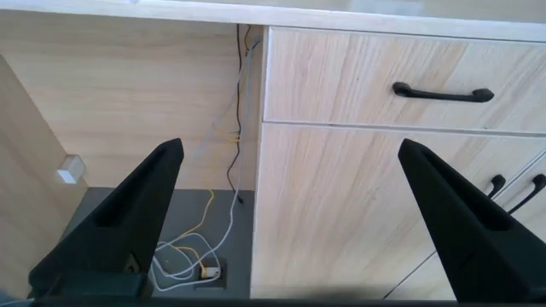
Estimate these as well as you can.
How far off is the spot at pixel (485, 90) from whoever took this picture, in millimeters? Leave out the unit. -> 355
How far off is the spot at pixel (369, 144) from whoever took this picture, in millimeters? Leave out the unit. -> 427
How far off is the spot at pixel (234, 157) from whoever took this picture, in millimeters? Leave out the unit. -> 1139
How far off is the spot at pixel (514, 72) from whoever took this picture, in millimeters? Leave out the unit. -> 344
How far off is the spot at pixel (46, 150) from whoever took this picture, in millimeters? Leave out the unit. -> 1015
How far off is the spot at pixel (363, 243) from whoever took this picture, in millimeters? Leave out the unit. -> 650
